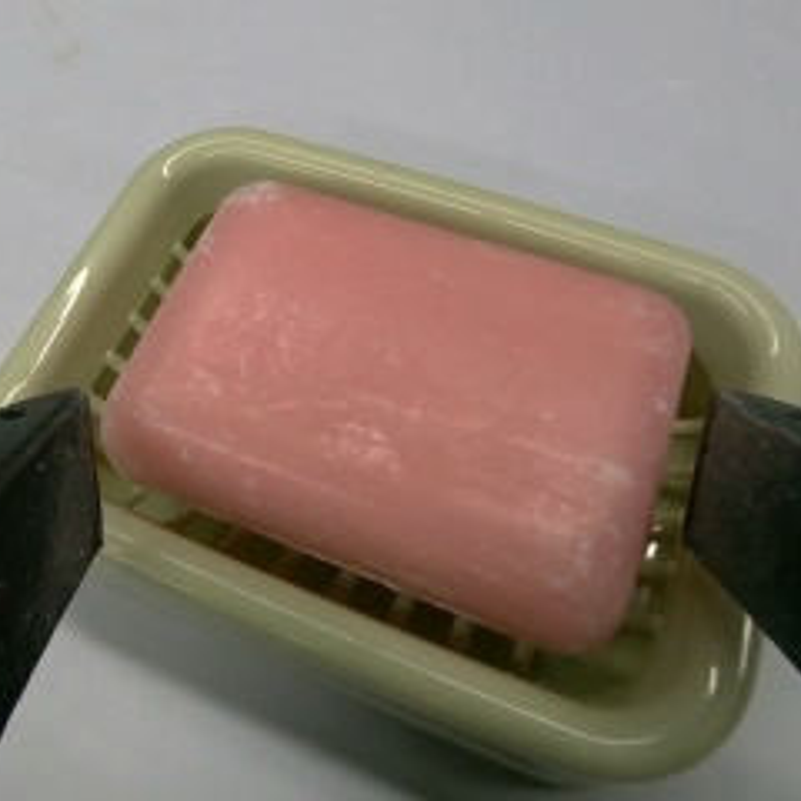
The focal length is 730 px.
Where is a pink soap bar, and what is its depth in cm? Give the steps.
Location: (402, 408)
Opposite edges: (155, 315), (656, 489)
Span in pixels = √((656 − 155)² + (489 − 315)²) = 530 px
Actual span ≈ 7.5 cm
Distance = focal length × actual span ÷ span in pixels = 730 × 7.5 ÷ 530 = 10.3 cm
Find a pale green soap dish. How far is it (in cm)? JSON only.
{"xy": [729, 308], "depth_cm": 11.9}
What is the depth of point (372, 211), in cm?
11.6
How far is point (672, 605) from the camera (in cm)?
10.3
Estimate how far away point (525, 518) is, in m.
0.093
